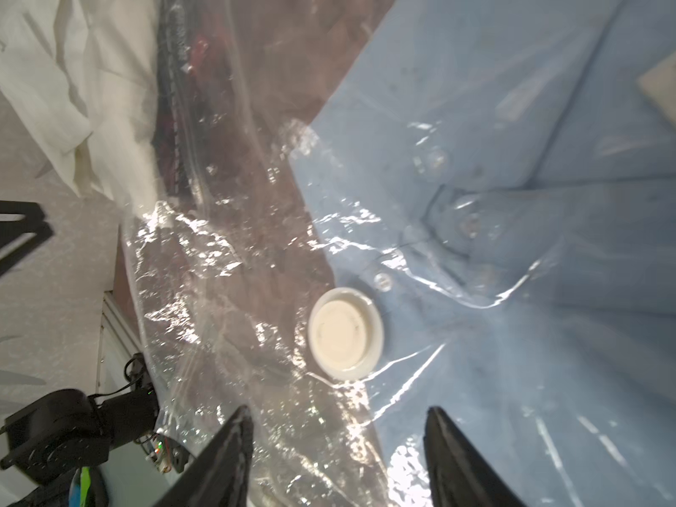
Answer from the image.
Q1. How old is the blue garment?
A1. Can't tell from the photo.

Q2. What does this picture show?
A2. A gripper is held over a clear plastic sheet or bag with a round white cap-like piece, with a light blue garment and a brown surface visible through the plastic.

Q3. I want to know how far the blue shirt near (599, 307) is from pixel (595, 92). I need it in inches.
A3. 3.6 inches

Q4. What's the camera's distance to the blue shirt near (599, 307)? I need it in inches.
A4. 5.1 inches

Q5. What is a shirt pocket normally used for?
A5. It is used for carrying small items such as pens or cards.

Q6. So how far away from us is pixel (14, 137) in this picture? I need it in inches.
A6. 18.9 inches

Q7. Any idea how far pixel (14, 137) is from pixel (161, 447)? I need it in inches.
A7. 21.1 inches

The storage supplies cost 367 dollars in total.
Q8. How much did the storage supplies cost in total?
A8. They cost 367 dollars in total.

